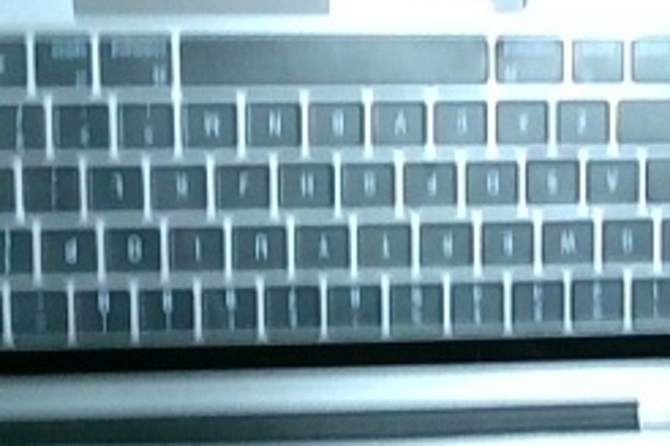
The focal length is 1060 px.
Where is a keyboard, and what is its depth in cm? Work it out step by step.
Pixel: (69, 186)
Edges: (289, 35), (294, 340)
Size in pixels = √((294 - 289)² + (340 - 35)²) = 305 px
Actual size ≈ 9.1 cm
Depth = focal length × actual size / size in pixels = 1060 × 9.1 / 305 = 31.6 cm
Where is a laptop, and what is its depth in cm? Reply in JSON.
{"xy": [287, 101], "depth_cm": 31.5}
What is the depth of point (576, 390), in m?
0.328
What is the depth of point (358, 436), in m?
0.324
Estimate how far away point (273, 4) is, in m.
0.312
